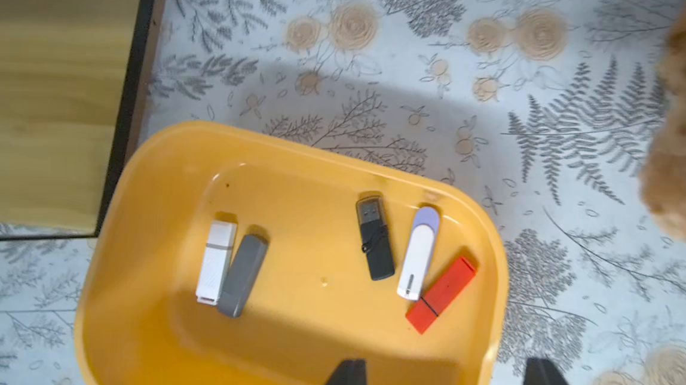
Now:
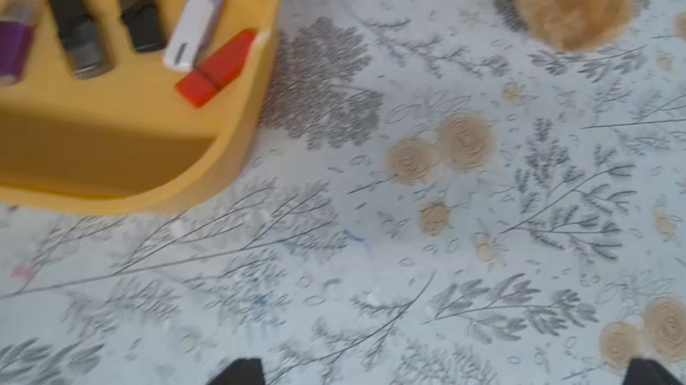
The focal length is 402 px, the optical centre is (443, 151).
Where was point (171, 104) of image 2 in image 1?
[402, 329]
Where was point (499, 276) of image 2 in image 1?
out of view
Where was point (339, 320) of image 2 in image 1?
out of view
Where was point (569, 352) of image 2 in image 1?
out of view
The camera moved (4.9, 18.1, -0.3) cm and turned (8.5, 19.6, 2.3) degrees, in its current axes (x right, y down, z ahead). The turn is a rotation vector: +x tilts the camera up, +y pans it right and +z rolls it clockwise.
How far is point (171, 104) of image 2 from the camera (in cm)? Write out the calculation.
Match in image 1: (402, 329)
Lens distortion: small, but non-square pixels can throw off triangulation
Depth ~ 24.0 cm
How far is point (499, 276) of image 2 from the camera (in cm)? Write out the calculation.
Match in image 1: out of view, so can't triangulate
Depth ~ 25.7 cm
